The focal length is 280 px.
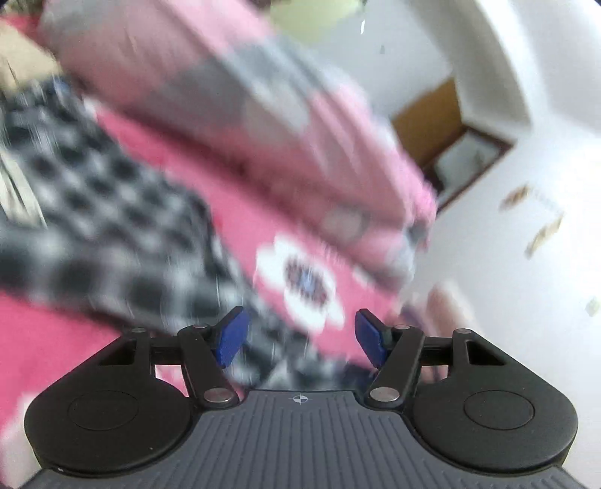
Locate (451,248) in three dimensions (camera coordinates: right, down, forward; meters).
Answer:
(1.128, 0.007, 1.920)

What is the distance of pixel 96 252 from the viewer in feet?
0.576

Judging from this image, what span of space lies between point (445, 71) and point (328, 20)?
52.86 inches

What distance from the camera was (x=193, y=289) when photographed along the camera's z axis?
237 millimetres

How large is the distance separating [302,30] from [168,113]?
1804mm

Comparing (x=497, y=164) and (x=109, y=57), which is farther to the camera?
(x=497, y=164)

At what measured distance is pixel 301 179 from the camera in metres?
0.647

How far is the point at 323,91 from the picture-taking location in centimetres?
46.0

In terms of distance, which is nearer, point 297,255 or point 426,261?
point 297,255

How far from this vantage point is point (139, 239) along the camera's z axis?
0.265 meters

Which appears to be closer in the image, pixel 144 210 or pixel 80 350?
pixel 80 350

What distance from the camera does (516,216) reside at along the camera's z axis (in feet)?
5.183

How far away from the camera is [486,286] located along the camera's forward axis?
1.548m

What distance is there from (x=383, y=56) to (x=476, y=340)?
2738 mm

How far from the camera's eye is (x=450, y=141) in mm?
2566

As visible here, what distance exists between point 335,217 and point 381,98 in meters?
2.130

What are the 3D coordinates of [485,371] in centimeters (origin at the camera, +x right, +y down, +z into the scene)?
(5.3, 3.6, 6.3)
